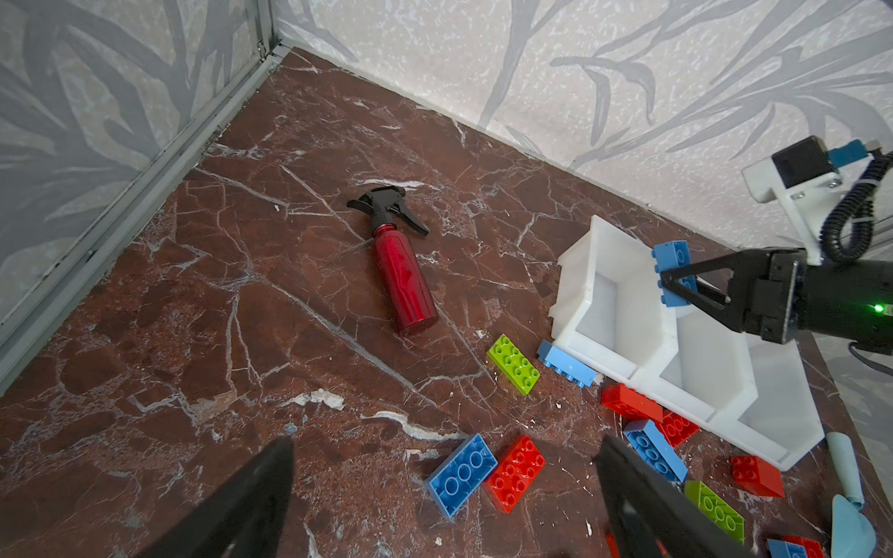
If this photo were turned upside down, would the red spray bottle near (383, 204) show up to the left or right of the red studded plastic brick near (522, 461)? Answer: right
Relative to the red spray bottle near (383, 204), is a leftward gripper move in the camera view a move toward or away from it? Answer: toward
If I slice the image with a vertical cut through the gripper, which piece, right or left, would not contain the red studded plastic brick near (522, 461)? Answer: left
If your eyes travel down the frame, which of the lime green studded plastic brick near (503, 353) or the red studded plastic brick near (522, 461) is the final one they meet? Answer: the red studded plastic brick
